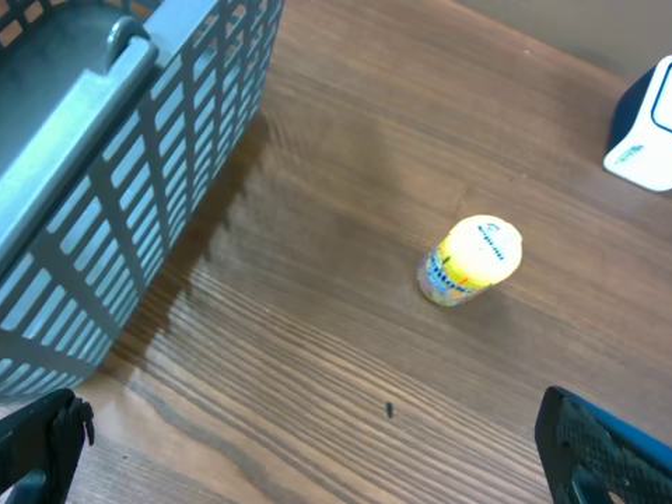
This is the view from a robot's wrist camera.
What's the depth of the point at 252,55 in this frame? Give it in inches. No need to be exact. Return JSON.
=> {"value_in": 13}
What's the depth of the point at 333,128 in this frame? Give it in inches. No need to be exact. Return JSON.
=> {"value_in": 20}
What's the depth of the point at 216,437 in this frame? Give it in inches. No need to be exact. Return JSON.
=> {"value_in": 14}
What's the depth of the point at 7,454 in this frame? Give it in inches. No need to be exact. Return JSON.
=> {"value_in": 3}
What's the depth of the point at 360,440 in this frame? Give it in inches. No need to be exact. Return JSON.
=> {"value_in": 15}
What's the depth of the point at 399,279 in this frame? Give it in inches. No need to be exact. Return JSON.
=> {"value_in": 18}
